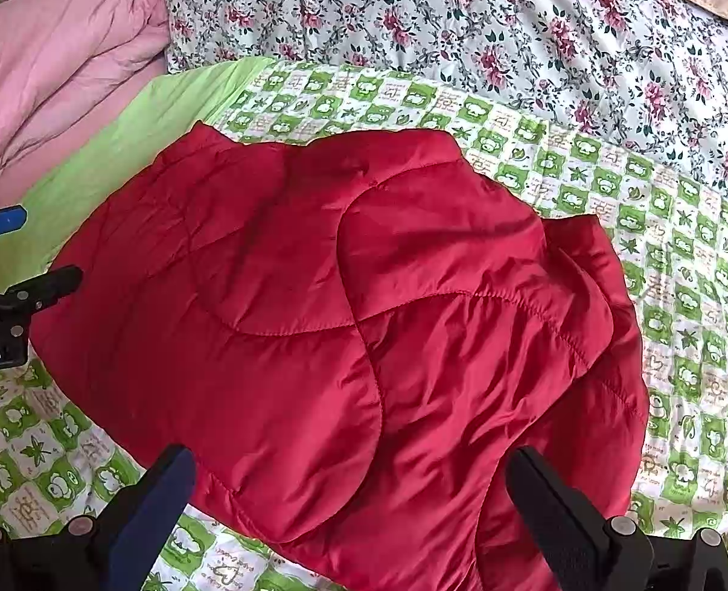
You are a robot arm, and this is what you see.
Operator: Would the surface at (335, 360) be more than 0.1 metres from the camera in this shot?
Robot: Yes.
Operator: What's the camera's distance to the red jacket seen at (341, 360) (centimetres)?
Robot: 18.1 centimetres.
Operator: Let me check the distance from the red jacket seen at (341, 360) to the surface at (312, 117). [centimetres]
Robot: 44.3 centimetres.
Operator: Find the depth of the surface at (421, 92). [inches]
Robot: 18.6 inches.
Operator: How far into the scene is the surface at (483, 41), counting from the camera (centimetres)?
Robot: 39.9 centimetres.
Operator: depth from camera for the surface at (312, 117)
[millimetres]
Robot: 502 millimetres.
